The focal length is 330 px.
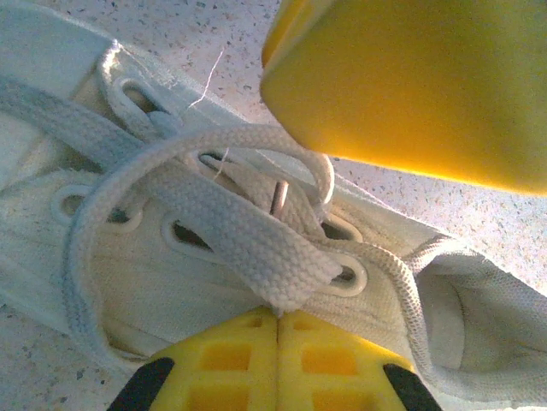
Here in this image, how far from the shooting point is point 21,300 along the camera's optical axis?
0.094 m

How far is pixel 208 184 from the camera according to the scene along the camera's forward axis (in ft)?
0.263

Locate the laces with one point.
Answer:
(257, 248)

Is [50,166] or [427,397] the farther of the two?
[50,166]

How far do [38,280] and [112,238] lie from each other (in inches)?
0.89

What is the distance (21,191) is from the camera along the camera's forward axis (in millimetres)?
86

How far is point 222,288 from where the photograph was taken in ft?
0.324

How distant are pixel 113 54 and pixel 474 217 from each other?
0.244 metres

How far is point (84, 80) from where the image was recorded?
9.7 cm

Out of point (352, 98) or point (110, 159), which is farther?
point (110, 159)

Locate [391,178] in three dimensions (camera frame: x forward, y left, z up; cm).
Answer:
(21.2, -7.6, 1.7)

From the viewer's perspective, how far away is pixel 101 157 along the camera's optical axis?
8.8 centimetres

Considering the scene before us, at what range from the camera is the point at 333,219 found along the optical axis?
0.311 ft

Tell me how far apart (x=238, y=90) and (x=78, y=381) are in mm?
149

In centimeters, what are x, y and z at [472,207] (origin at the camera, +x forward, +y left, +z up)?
(24.0, -14.5, -0.2)

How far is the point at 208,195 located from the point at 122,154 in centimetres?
2.8

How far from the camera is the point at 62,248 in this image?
0.090 m

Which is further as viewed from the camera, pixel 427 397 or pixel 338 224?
pixel 338 224
